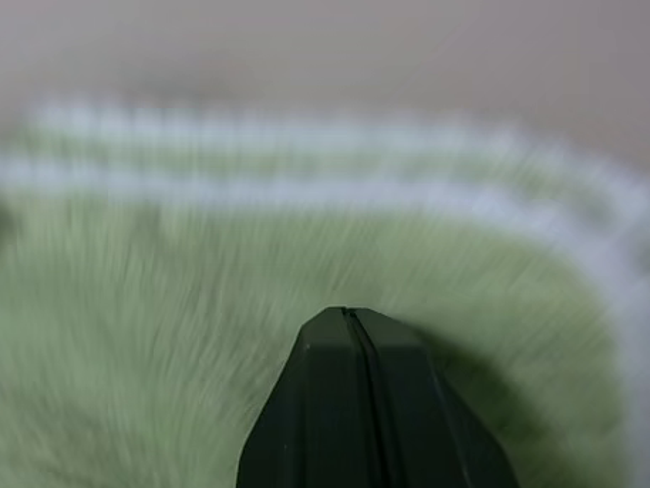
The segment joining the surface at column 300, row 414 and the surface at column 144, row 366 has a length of 38 millimetres.
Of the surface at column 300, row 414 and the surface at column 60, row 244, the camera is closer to the surface at column 300, row 414.
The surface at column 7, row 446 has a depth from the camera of 86 millimetres.
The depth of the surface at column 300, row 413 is 66 millimetres.
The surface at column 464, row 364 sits 89 millimetres from the camera.
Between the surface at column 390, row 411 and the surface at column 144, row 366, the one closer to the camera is the surface at column 390, row 411.
